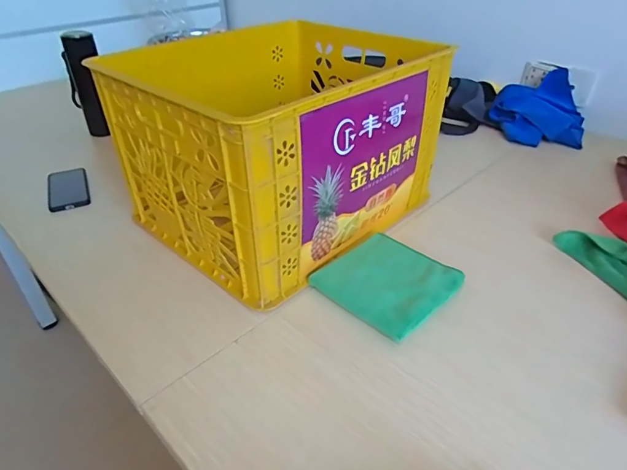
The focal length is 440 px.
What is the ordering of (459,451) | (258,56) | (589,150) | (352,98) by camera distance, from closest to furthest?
1. (459,451)
2. (352,98)
3. (258,56)
4. (589,150)

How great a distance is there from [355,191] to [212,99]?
0.443 metres

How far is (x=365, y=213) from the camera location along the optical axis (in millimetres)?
727

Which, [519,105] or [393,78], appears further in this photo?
[519,105]

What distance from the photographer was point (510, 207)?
0.846 metres

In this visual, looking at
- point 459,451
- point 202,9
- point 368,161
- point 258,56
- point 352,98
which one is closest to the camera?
point 459,451

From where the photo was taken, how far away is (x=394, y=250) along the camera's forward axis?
0.707 metres

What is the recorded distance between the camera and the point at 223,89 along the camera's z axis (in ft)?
3.097

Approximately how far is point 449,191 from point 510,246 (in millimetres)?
211

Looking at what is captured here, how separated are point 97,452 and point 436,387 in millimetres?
2060

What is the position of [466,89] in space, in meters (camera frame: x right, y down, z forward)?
(0.461, -0.437, 1.323)

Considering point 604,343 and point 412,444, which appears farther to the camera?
point 604,343

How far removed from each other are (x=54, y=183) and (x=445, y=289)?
895 millimetres

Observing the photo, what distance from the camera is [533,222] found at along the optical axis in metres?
0.809

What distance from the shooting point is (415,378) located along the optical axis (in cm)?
55.5

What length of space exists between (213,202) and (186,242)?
155 mm

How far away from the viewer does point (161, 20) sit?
1.763 m

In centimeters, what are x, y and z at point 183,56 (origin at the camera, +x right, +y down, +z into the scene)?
(-24.7, -34.0, 83.5)

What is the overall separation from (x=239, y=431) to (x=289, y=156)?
32.2 cm

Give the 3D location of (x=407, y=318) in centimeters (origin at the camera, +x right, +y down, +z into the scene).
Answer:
(12.6, 11.2, 58.9)

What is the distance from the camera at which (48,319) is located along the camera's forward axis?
1781mm

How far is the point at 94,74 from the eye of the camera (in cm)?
69.0

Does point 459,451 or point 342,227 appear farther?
point 342,227
